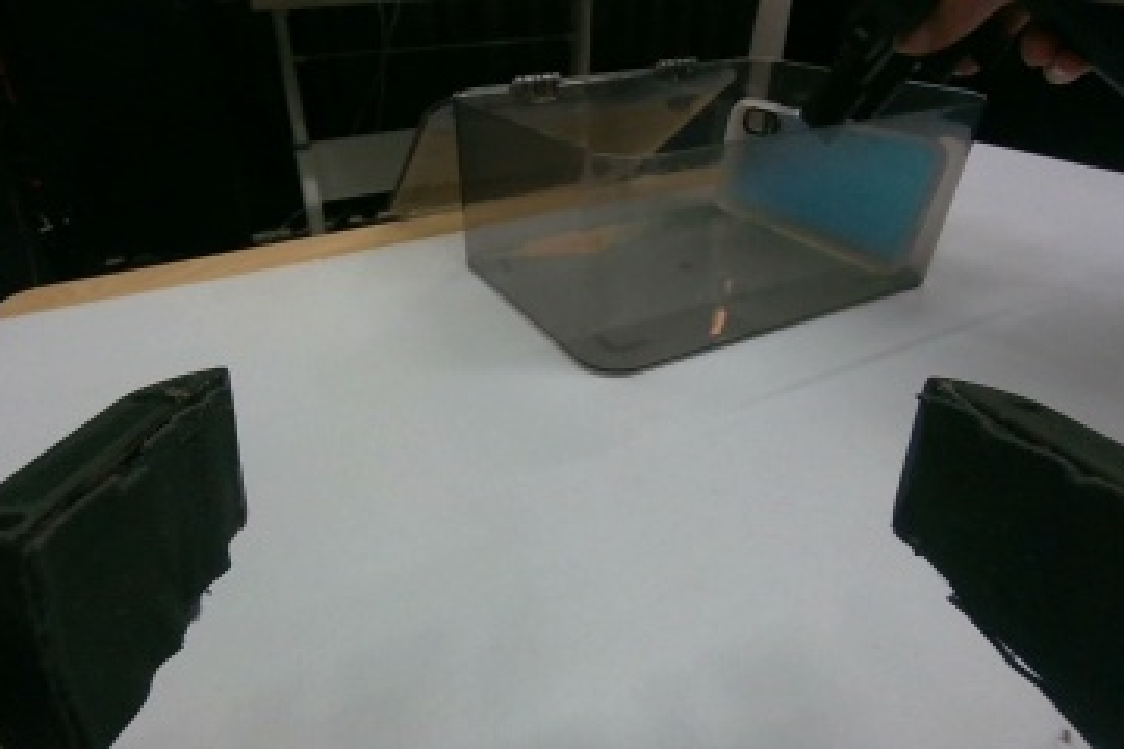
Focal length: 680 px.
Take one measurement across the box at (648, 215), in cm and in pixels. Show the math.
Actual size ~ 25.2 cm
Opposite edges: (467, 234), (952, 186)
Size in pixels = sqrt((952 - 467)**2 + (234 - 186)**2) = 487 px
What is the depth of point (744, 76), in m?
0.456
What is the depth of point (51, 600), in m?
0.057
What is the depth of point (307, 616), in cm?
20.1
